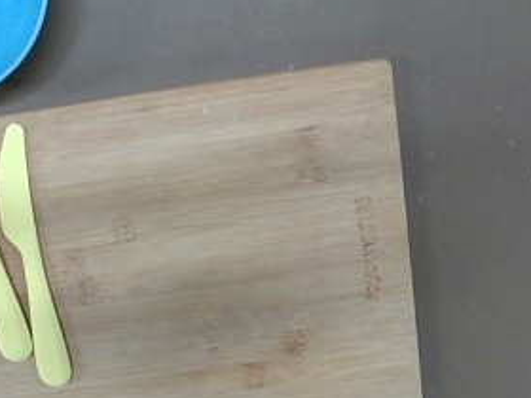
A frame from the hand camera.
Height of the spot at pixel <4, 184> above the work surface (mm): 17
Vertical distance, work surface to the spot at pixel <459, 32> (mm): 0
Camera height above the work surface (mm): 470
